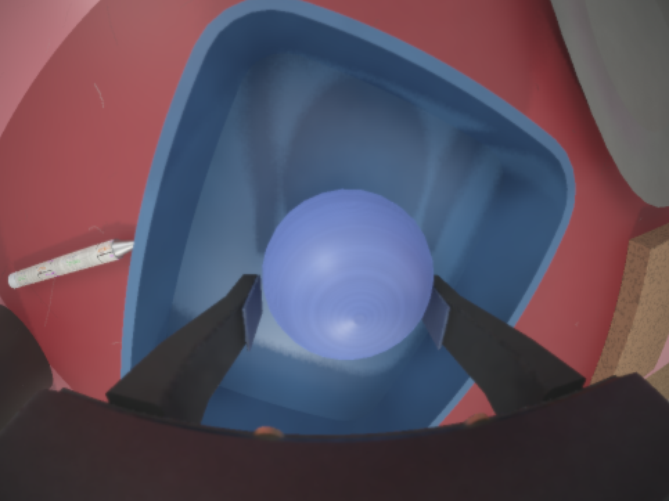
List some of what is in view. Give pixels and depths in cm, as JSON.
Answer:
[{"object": "tray", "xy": [302, 136], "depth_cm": 11.4}, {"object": "mug", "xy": [11, 364], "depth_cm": 11.6}, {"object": "ball", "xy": [348, 274], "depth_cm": 7.6}, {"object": "box", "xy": [647, 299], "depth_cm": 14.1}, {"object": "pen", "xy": [72, 262], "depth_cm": 11.8}]

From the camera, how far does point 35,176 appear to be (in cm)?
11.0

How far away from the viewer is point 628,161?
0.112m

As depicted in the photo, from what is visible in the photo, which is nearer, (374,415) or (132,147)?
(132,147)

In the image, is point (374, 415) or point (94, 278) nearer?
point (94, 278)

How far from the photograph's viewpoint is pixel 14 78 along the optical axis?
0.088m

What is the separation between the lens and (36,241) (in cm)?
12.2

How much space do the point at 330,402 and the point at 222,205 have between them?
12.0 centimetres

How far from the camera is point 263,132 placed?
0.370 ft

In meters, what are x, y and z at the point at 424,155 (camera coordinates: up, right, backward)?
(0.039, 0.038, -0.120)

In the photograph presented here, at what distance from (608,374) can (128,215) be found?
1.136 feet

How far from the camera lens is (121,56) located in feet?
0.318

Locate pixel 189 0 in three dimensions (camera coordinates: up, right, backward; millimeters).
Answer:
(108, -62, -92)

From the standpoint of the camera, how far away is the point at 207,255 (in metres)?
0.128

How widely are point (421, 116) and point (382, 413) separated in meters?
0.150

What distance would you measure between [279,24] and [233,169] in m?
0.061

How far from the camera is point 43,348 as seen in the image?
5.80 inches
